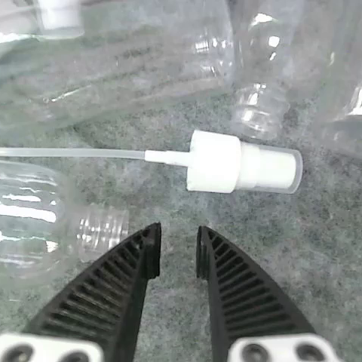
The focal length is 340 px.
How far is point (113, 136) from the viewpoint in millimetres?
144

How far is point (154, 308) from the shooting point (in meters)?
0.133

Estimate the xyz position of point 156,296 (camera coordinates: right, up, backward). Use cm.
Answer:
(-1.0, -4.5, -13.4)

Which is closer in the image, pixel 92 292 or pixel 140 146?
pixel 92 292

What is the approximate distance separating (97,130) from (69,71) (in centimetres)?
2.9

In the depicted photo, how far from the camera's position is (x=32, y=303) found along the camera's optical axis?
134 mm

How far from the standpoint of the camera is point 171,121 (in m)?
0.145

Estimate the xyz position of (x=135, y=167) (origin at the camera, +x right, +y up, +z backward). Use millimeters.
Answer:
(-19, 6, -142)

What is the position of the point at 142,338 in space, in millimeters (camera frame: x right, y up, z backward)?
(-15, -61, -132)

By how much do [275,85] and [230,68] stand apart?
21 mm

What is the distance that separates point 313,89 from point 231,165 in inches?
2.30

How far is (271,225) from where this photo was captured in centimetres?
13.8

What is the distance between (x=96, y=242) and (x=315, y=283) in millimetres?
89

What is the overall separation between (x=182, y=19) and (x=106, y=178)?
3.09 inches

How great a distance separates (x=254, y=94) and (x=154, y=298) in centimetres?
9.4

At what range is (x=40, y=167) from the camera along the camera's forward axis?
142mm

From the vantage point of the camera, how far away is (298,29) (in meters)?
0.151

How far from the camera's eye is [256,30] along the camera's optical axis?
151mm

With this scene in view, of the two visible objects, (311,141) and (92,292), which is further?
(311,141)

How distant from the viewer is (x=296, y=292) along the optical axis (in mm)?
134
